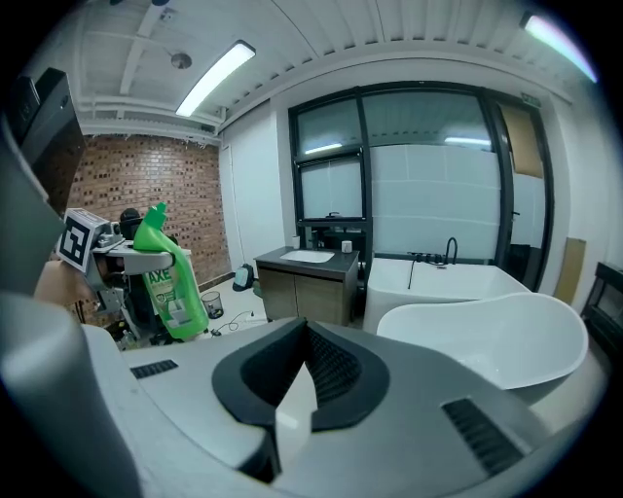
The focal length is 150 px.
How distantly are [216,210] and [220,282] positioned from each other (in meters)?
1.26

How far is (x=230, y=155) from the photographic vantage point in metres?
1.96

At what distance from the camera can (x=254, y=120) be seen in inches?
63.06

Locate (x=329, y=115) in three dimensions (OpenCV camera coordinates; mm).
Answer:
(270, -1680, 1497)

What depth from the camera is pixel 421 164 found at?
1.20 metres

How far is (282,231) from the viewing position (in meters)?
1.77

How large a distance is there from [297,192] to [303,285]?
4.287 ft

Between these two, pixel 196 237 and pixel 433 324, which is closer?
pixel 433 324

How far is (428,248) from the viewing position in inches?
53.74

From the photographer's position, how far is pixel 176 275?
0.615ft

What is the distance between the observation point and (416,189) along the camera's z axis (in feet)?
4.24

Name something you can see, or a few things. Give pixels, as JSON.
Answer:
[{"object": "bottle", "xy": [167, 281]}]

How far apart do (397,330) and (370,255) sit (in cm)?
105.0

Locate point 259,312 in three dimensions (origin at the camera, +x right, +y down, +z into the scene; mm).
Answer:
(-571, 765, 1606)

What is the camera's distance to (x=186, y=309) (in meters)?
0.20

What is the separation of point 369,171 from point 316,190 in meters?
0.67

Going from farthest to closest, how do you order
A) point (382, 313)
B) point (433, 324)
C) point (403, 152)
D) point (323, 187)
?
point (323, 187)
point (403, 152)
point (382, 313)
point (433, 324)

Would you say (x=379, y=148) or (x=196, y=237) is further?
(x=196, y=237)
